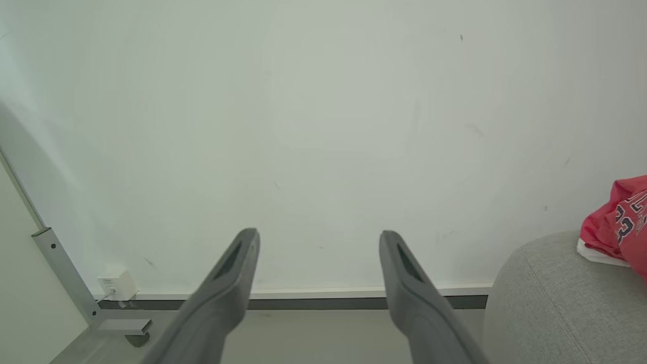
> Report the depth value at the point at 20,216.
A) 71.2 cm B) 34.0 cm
A
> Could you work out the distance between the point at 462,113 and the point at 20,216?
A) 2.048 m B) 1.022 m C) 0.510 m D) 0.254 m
B
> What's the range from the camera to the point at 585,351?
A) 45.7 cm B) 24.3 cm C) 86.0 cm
B
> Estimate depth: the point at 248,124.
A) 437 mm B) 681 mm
B
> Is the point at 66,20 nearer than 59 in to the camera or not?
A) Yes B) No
A
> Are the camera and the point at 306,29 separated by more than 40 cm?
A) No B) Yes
B
